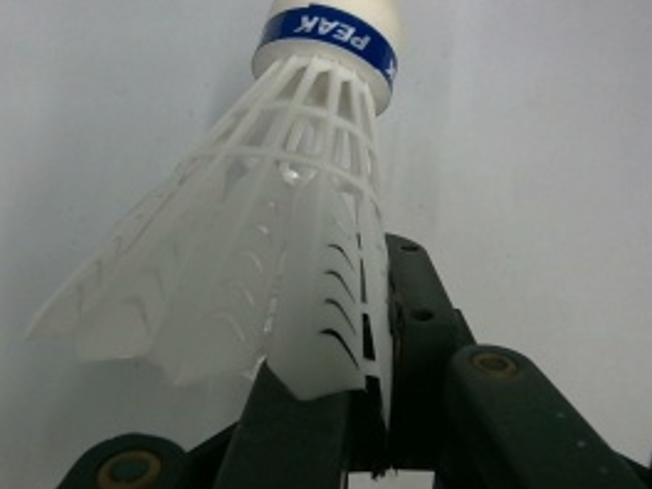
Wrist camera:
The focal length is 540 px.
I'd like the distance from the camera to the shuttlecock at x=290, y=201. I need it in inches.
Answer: approx. 3.3 in
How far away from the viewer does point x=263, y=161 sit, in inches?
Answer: approx. 3.3 in
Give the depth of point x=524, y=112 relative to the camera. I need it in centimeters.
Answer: approx. 14.9 cm
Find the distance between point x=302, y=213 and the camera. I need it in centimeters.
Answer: approx. 8.3 cm
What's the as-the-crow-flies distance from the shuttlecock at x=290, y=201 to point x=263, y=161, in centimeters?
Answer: approx. 0.8 cm
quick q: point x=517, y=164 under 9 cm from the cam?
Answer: no
